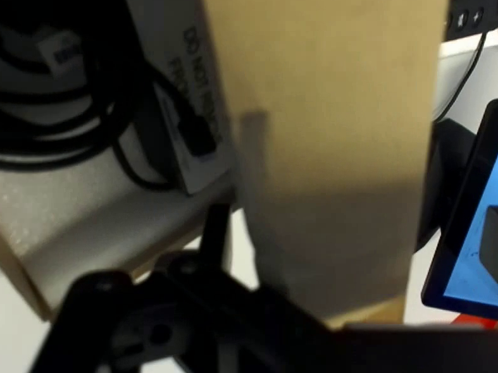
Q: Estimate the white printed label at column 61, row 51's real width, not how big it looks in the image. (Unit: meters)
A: 0.015 m.
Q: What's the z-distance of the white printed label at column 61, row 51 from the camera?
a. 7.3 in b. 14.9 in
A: a.
